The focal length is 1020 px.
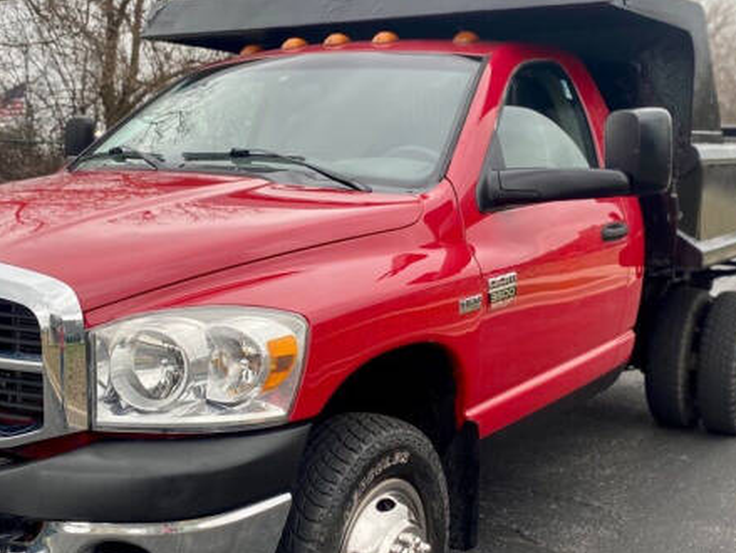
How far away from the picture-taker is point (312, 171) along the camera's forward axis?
340 centimetres

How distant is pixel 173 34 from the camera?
522 centimetres

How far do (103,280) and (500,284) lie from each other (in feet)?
5.00

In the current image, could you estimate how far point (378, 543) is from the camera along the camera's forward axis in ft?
9.21

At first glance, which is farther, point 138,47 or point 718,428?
point 138,47

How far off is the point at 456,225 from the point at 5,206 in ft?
4.57

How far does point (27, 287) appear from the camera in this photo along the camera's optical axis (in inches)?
88.6

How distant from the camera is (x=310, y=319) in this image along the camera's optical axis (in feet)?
8.29

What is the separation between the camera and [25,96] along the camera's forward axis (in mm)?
13116

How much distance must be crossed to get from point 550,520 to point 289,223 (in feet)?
7.39

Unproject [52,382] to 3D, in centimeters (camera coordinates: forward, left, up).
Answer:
(223, 71, -24)

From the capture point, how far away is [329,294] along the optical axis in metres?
2.63

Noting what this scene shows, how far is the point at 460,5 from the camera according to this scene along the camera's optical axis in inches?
168

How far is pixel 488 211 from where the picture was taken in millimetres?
3429

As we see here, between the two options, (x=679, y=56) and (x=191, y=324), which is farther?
(x=679, y=56)

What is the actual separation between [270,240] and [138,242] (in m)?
0.36

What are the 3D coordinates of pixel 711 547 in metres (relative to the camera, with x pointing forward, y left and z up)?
(4.15, -1.35, -1.07)

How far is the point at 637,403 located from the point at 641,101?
2.13 m

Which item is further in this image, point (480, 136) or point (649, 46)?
point (649, 46)

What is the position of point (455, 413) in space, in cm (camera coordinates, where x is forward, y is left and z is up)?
(331, -28, -44)

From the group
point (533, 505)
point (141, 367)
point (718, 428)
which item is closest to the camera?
point (141, 367)

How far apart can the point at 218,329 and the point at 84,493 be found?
1.59ft

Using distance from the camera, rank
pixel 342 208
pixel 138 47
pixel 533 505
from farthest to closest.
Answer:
pixel 138 47 > pixel 533 505 > pixel 342 208
